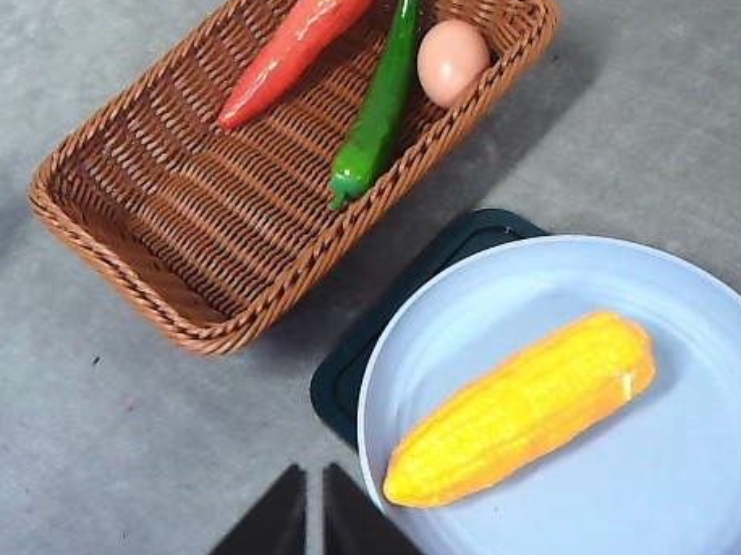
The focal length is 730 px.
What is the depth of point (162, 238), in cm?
46.2
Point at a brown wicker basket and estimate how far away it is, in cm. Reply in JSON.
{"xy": [206, 222], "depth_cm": 46.0}
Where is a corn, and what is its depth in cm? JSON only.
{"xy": [515, 413], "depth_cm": 32.0}
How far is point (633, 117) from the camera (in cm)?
44.0
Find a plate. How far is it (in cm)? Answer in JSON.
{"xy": [647, 531], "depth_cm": 32.6}
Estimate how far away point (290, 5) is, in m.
0.491
